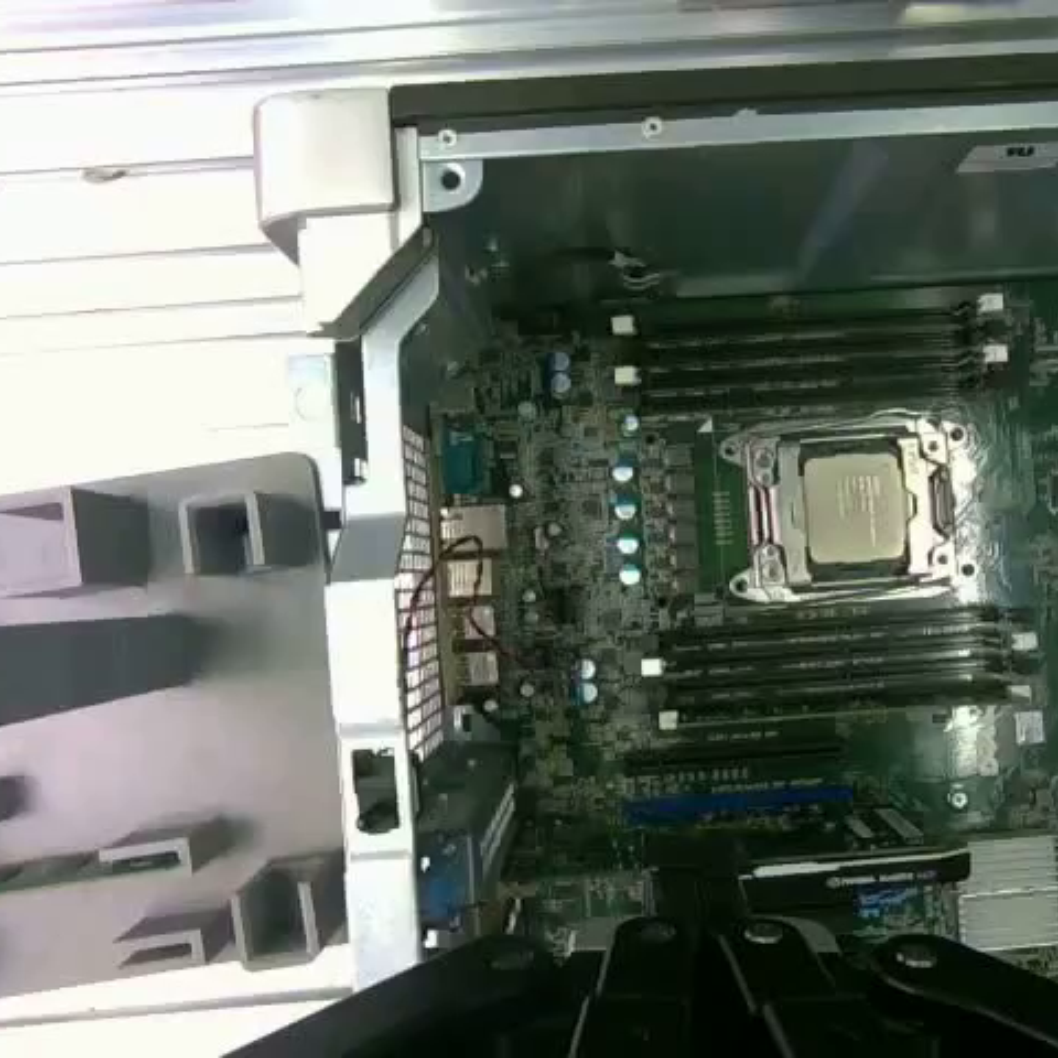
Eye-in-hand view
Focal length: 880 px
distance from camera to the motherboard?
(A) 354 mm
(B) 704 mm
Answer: A
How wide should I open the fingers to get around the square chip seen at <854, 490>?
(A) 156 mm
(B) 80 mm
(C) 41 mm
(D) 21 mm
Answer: C
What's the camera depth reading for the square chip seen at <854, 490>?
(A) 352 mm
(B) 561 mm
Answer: A
